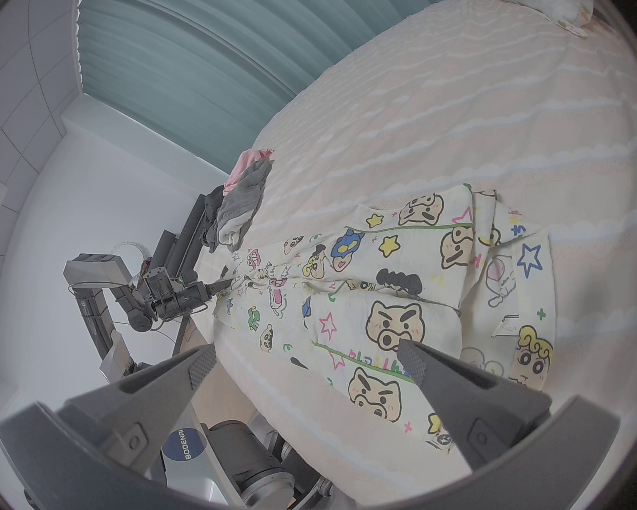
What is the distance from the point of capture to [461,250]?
0.442 feet

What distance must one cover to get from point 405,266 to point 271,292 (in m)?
0.219

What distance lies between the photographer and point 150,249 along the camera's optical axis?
196.8cm

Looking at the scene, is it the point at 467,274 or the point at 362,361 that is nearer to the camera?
the point at 467,274

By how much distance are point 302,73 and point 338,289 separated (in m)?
1.631

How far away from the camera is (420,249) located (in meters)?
0.161

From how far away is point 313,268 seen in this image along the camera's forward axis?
25.7 cm

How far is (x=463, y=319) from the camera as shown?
0.457ft

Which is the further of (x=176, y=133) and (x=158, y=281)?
(x=176, y=133)

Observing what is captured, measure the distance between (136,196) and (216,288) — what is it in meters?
2.594

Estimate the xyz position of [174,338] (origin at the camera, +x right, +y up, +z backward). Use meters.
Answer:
(-1.981, -1.181, -2.158)

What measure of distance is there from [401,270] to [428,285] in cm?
2.8

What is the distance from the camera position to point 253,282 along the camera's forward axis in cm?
36.8

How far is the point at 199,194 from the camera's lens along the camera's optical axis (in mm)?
2286

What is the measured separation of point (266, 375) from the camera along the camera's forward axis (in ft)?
0.898

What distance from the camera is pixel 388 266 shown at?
0.178 metres

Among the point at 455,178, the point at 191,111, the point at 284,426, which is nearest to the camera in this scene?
the point at 455,178

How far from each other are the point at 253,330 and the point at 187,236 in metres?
2.381

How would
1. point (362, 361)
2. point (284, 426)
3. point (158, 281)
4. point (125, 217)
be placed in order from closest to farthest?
point (362, 361), point (284, 426), point (158, 281), point (125, 217)

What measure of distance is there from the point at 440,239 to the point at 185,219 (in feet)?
9.331

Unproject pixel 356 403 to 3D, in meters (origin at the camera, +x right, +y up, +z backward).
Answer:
(0.034, -0.126, -0.140)

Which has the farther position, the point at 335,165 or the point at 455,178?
the point at 335,165

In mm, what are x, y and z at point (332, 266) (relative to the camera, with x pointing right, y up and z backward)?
(17, -13, -231)
